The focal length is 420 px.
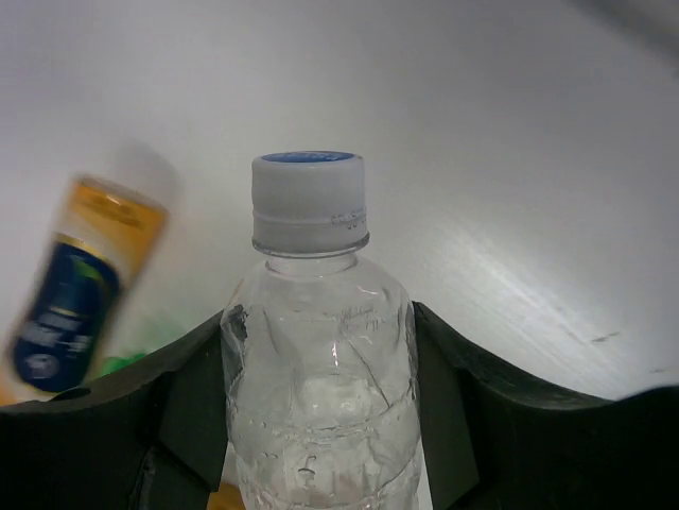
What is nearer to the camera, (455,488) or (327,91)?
(455,488)

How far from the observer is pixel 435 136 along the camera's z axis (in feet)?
1.054

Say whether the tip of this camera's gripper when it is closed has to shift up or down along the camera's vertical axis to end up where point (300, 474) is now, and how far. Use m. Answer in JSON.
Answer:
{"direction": "down", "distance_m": 0.043}

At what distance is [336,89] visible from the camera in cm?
33.1

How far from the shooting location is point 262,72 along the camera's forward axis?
0.338 m

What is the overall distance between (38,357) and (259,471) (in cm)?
24.8

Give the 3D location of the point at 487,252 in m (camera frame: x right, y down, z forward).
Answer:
(0.109, -0.004, 0.314)

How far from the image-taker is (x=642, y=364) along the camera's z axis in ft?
0.978

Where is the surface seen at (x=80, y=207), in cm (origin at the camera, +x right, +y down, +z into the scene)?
(-18.0, -3.5, 28.5)

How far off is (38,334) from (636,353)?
0.423 metres

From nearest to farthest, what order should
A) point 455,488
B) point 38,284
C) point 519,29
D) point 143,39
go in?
1. point 455,488
2. point 38,284
3. point 519,29
4. point 143,39

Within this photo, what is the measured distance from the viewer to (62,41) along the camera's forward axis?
35.9 centimetres

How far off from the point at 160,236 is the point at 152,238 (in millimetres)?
29

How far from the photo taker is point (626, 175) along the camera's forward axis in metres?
0.305

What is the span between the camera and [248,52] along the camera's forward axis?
0.340 m

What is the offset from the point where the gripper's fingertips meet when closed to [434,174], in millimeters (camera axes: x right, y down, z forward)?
(76, -83, 171)

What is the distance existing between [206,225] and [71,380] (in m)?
0.149

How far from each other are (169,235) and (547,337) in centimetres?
30.5

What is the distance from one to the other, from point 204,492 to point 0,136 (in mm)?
404

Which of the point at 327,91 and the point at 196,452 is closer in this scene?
the point at 196,452

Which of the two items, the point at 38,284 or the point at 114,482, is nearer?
the point at 114,482

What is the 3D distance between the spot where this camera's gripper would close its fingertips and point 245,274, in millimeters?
198

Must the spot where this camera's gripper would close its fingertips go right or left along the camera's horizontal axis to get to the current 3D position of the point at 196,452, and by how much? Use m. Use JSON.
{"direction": "left", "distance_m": 0.029}

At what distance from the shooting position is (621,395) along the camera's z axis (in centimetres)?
29.9

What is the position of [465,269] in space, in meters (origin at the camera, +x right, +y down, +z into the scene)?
(0.093, 0.008, 0.315)

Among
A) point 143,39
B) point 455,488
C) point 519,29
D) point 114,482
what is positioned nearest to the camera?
point 114,482

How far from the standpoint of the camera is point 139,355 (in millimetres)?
338
